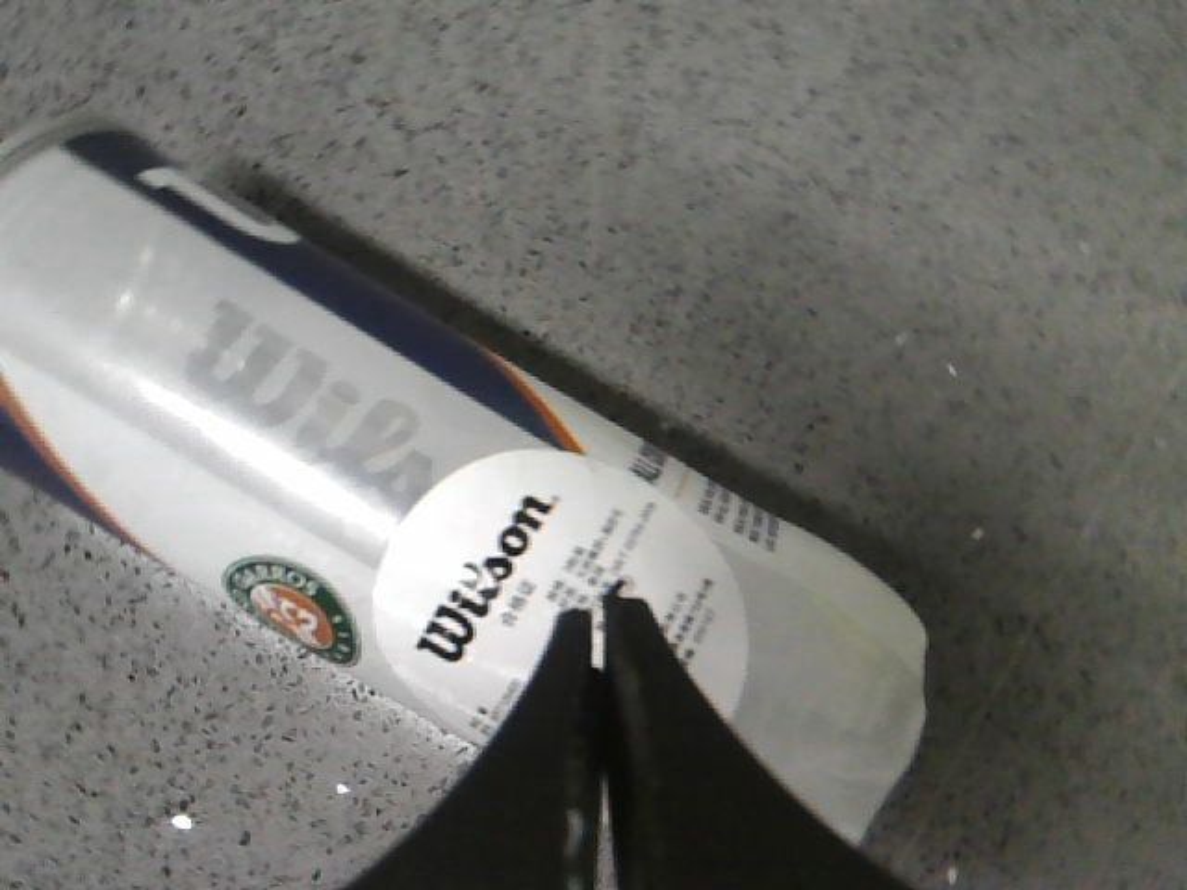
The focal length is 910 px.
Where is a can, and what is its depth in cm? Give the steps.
Pixel: (353, 473)
Edge pixels: (332, 661), (508, 363)
Apparent span = sqrt((508 - 332)^2 + (661 - 363)^2) = 346 px
True span: about 6.8 cm
Distance from the camera = focal length * true span / apparent span = 910 * 6.8 / 346 = 17.9 cm
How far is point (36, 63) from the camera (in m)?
0.244
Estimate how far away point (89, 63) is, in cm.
24.4
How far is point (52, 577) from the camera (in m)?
0.235
